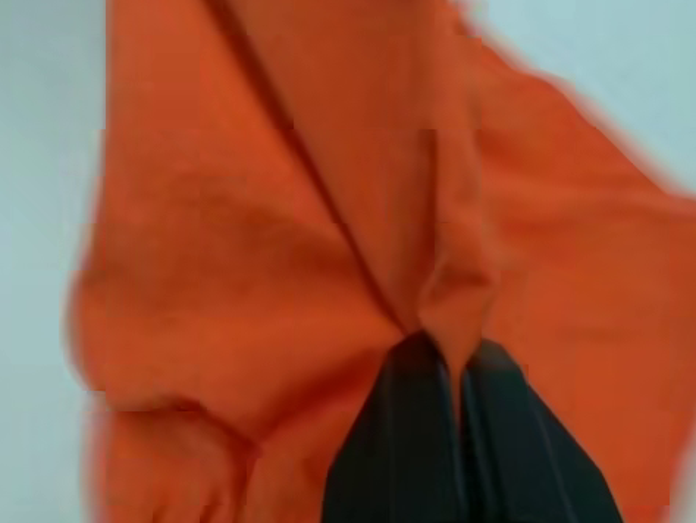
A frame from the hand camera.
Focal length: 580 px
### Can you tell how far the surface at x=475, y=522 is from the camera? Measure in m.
Roughly 0.061 meters from the viewpoint.

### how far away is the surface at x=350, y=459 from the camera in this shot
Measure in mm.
68 millimeters, roughly.

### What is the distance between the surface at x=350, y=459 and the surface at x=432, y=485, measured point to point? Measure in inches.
Around 0.5 inches.

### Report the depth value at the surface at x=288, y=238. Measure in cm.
It's about 11.0 centimeters away.

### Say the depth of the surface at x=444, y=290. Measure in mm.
Roughly 81 millimeters.

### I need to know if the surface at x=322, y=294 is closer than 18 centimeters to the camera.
yes

